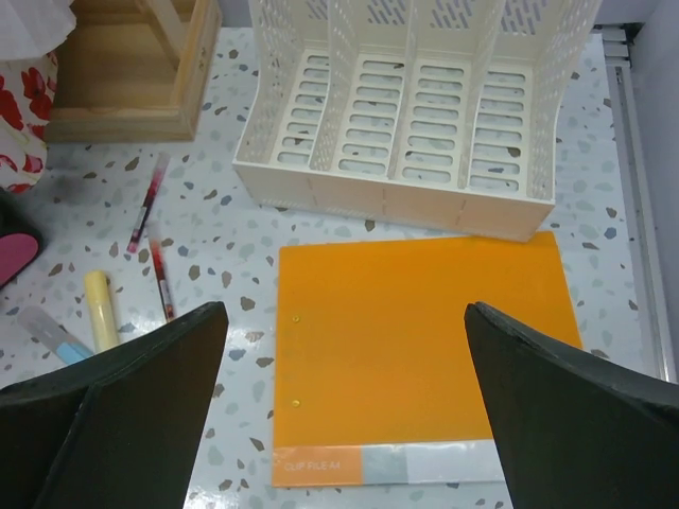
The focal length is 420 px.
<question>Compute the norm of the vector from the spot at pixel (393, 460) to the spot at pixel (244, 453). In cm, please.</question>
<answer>Around 14.8 centimeters</answer>
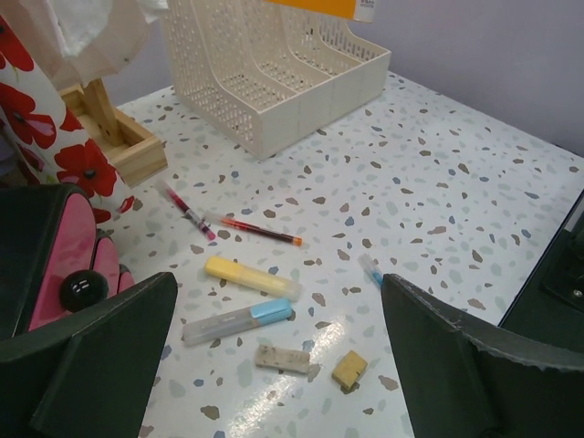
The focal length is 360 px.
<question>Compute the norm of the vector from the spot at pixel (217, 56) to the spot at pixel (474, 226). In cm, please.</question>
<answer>Around 55.7 centimeters</answer>
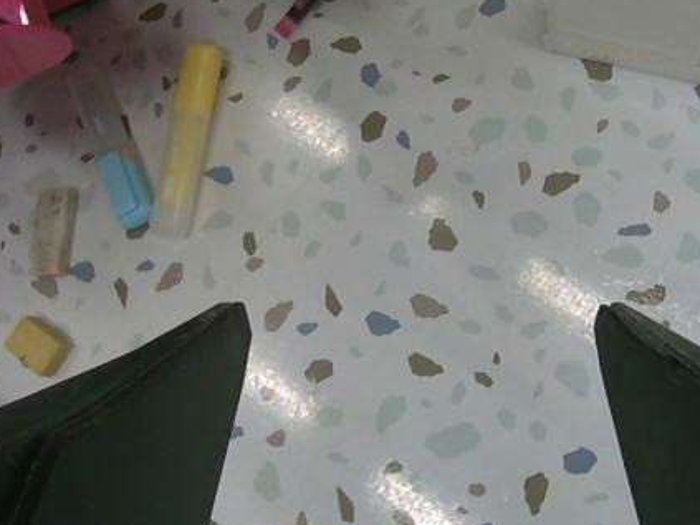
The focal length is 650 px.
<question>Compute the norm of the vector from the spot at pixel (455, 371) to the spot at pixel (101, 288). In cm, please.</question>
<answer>Around 21.9 centimeters</answer>
